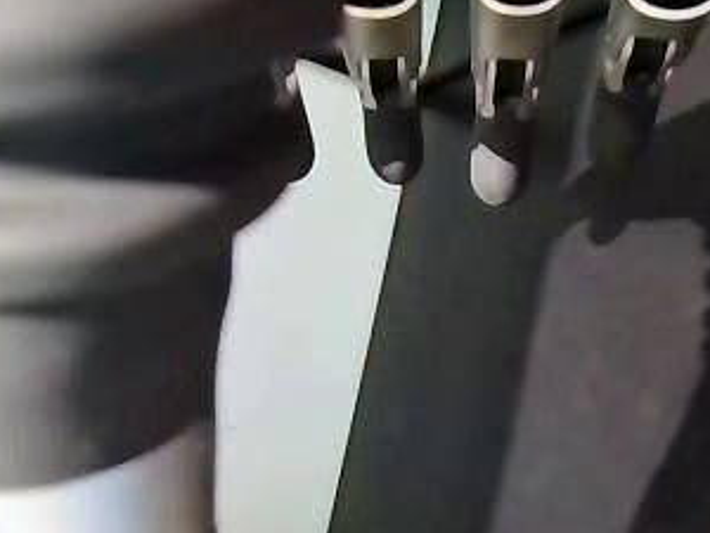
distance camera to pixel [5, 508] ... 6.3 cm
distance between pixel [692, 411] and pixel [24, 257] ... 14.1 cm
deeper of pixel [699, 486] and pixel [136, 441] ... pixel [699, 486]
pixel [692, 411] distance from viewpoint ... 15.3 cm
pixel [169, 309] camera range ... 6.2 cm
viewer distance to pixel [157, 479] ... 6.7 cm
